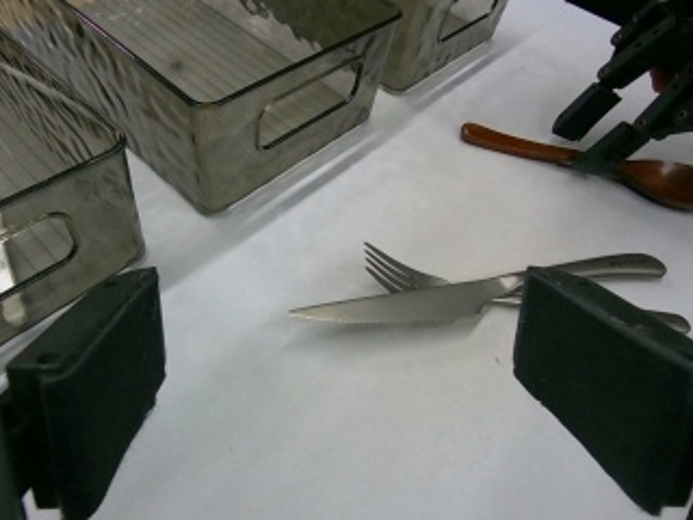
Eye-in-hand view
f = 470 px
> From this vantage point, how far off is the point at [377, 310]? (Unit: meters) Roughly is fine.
0.23 m
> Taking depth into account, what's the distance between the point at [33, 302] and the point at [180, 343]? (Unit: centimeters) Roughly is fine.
7 cm
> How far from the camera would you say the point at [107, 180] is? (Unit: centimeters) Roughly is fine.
18 cm
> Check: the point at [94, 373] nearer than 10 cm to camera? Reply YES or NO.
YES
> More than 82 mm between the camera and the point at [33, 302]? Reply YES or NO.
YES
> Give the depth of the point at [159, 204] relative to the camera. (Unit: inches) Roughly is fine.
10 in
